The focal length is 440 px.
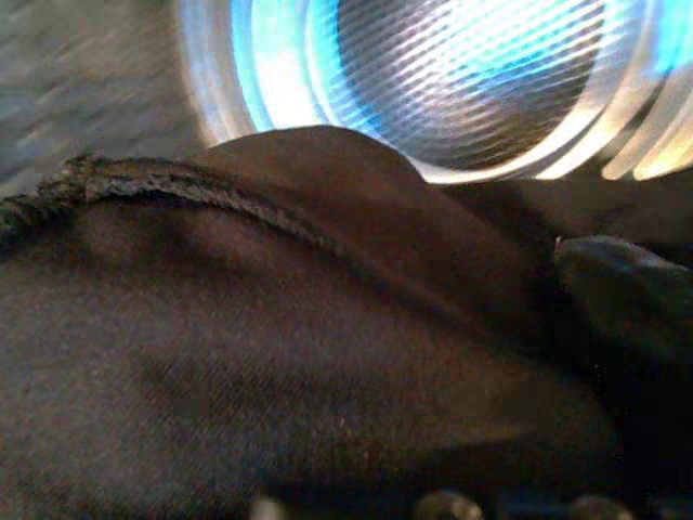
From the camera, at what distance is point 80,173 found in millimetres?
65

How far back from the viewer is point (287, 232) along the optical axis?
0.065m

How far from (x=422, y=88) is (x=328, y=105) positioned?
0.392ft

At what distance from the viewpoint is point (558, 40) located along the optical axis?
0.392 metres

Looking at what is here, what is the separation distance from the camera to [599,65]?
383 mm

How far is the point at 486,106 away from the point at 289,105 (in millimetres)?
233

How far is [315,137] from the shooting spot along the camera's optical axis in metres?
0.096

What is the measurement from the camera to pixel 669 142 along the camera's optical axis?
0.342 meters

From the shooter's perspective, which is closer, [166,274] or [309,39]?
[166,274]

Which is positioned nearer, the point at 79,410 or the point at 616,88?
the point at 79,410

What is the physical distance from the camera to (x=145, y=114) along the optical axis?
1.437ft

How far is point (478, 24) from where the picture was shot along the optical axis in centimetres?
42.1

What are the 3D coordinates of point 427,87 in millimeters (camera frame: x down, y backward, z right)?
(-180, -473, 86)

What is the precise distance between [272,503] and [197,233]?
0.038 metres

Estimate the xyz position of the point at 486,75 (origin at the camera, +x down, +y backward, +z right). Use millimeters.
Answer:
(-179, -438, 140)

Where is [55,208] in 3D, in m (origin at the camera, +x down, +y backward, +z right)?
(-0.006, -0.063, -0.043)

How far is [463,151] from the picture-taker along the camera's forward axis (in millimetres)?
475

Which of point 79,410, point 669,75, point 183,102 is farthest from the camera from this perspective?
point 183,102

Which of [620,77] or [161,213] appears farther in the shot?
[620,77]

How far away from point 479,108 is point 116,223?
0.451 m

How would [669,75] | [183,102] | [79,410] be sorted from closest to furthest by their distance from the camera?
[79,410]
[669,75]
[183,102]

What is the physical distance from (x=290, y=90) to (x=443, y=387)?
0.518 m
